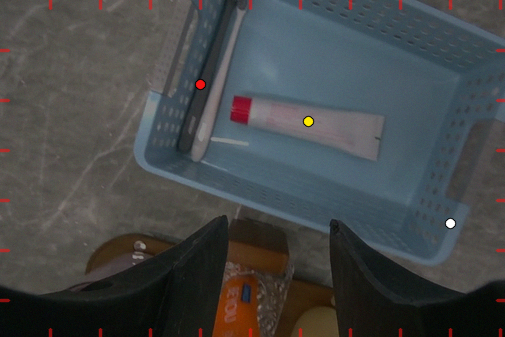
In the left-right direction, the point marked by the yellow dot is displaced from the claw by 24 millimeters to the right.
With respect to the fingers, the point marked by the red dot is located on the left.
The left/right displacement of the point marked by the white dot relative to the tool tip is 153 millimeters to the right.
